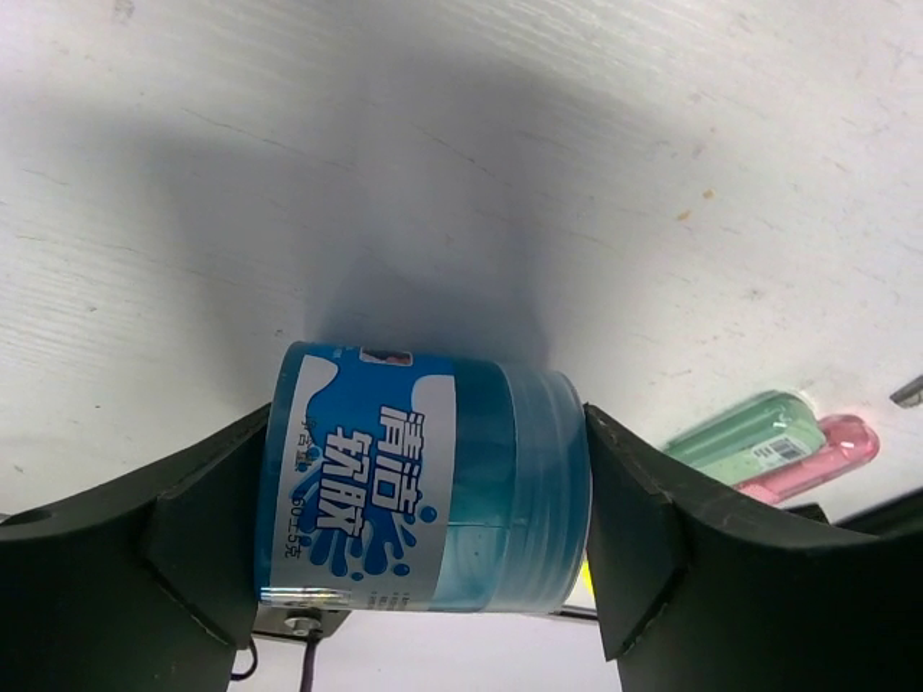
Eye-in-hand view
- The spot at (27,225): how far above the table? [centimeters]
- 0.0 centimeters
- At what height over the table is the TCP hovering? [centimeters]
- 2.2 centimeters
